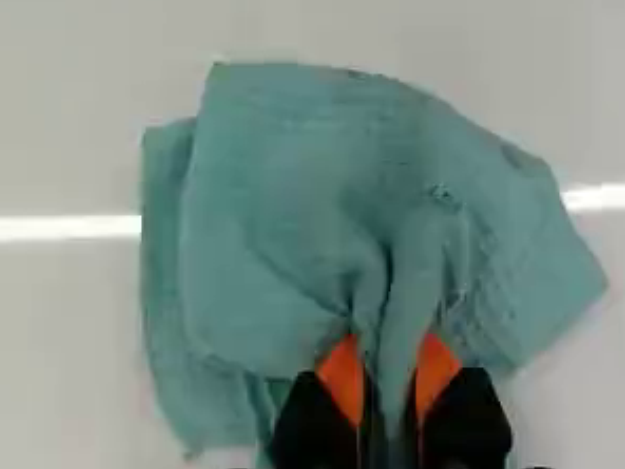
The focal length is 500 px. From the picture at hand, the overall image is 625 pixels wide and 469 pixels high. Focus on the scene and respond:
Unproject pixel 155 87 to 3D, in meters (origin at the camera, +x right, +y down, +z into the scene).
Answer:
(-0.082, -0.077, 0.289)

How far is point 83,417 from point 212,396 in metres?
0.072

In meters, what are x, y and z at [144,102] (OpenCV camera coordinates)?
(-0.087, -0.069, 0.287)

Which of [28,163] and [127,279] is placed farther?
[28,163]

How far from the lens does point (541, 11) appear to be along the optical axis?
272mm

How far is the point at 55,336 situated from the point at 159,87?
0.137m

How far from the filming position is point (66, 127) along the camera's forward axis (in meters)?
0.289

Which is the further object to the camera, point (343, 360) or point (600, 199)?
point (600, 199)

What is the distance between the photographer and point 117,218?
269 millimetres

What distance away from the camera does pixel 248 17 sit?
0.294 meters

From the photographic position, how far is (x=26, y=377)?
251 millimetres

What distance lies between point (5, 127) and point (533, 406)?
30.3cm

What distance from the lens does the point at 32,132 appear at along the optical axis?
0.953ft

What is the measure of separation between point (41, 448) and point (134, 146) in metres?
0.151

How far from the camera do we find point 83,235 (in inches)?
10.59

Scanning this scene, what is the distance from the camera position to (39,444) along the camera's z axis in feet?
0.789

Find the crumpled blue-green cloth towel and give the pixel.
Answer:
[343, 178]

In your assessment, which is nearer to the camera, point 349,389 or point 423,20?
point 349,389
